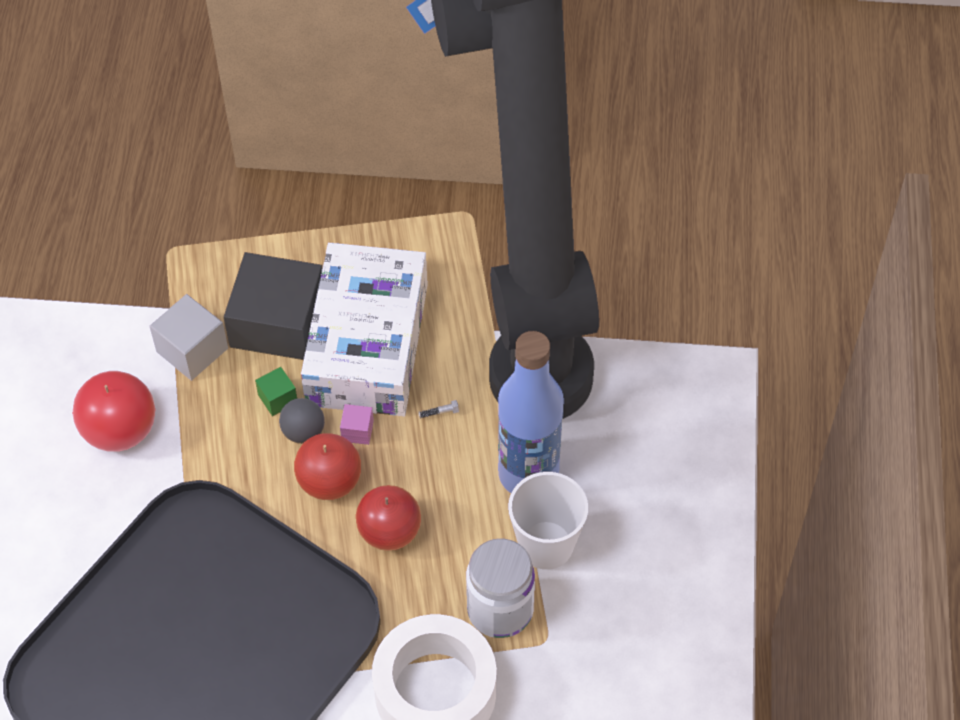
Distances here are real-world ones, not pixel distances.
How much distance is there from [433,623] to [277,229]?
1270mm

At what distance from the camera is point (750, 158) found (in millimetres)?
3013

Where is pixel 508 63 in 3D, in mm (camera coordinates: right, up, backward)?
(24, 251, -1650)

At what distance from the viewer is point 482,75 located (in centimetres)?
277.2

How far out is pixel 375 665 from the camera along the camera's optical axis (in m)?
1.762

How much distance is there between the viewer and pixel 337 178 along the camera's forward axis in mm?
2996

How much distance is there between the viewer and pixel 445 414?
1957mm

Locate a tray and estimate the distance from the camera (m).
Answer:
(198,621), 1.835 m

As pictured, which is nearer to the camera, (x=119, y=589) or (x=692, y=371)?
(x=119, y=589)

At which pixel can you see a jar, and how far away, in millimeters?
(500, 588), 1751 millimeters

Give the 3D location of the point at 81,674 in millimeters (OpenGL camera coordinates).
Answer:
(-369, -291, -1807)

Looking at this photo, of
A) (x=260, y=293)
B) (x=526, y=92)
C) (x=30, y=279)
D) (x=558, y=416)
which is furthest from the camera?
(x=30, y=279)

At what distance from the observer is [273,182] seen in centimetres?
299.3

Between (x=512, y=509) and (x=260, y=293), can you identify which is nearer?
(x=512, y=509)

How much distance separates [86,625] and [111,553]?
0.075 meters

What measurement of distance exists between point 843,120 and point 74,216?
3.929ft

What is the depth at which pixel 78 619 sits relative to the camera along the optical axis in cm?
183.7

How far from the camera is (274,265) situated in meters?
1.983

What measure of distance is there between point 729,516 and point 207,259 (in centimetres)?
61.2
